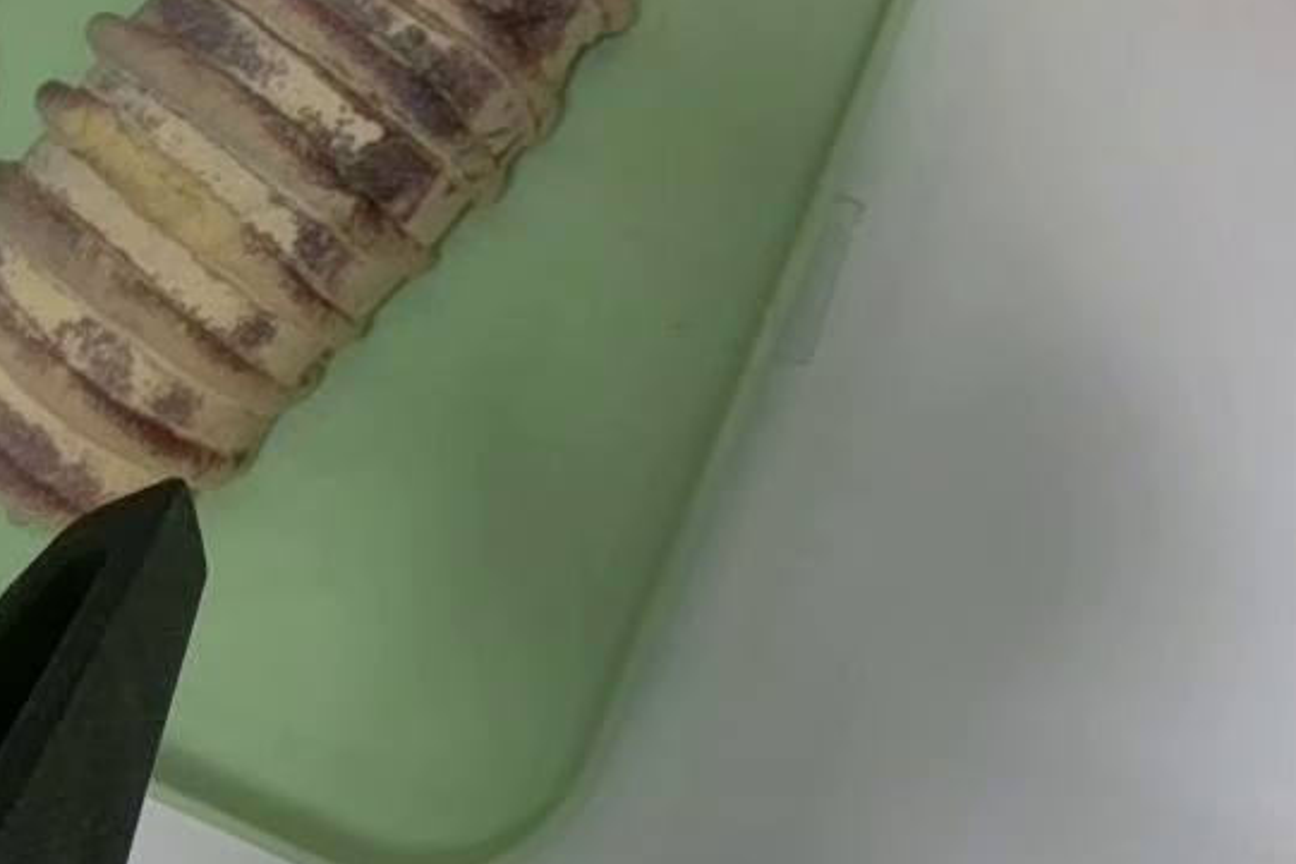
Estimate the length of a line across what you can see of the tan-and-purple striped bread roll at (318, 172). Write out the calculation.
Actual span ≈ 6.2 cm
Edges: (132, 12), (426, 266)
Span in pixels = √((426 - 132)² + (266 - 12)²) = 389 px
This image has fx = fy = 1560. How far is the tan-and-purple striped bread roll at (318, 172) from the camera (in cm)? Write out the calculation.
Distance = focal length · actual span / span in pixels = 1560 · 6.2 / 389 = 24.9 cm
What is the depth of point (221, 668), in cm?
27.8
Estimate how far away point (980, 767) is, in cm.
25.3
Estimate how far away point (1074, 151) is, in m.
0.27
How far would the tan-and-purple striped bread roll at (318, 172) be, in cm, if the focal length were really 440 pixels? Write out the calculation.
Distance = focal length · actual span / span in pixels = 440 · 6.2 / 389 = 7.0 cm
